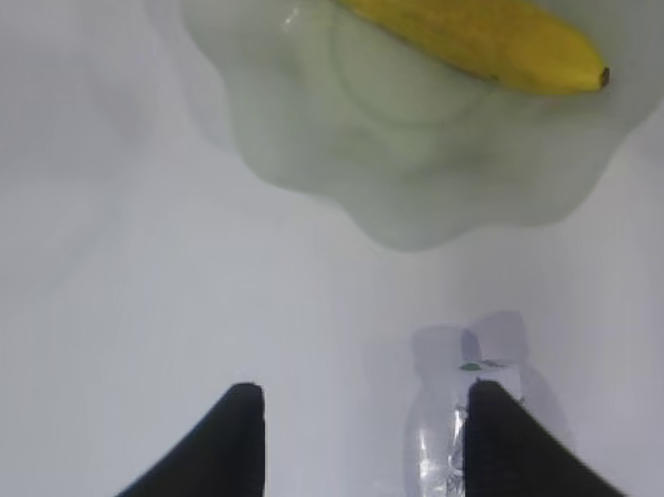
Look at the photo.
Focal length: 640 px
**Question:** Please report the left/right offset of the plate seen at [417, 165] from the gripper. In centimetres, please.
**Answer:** Right by 3.0 cm

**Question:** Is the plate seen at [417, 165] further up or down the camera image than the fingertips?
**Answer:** Up

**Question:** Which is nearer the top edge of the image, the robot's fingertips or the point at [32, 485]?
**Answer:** The robot's fingertips

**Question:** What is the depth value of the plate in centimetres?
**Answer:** Roughly 33.8 cm

